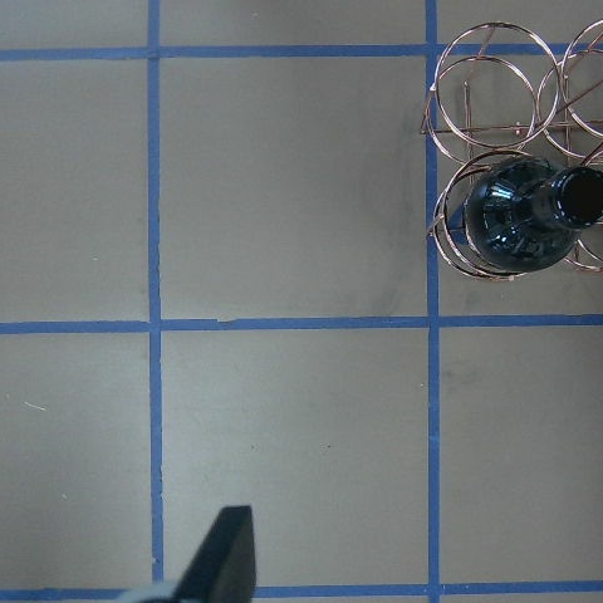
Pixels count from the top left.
lateral correction for the bottle @ <529, 207>:
right by 6.5 cm
end effector approach offset of the bottle @ <529, 207>:
16.0 cm
required vertical fingertip shift to the bottle @ <529, 207>, wrist frame:
up by 9.5 cm
